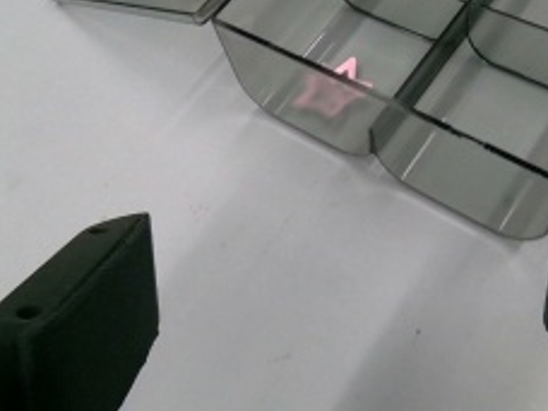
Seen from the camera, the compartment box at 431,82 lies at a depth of 19 centimetres.
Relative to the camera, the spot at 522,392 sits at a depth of 14 centimetres.
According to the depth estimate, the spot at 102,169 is 22 centimetres from the camera.
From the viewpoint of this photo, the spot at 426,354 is 16 centimetres away.
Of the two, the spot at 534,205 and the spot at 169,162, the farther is the spot at 169,162.
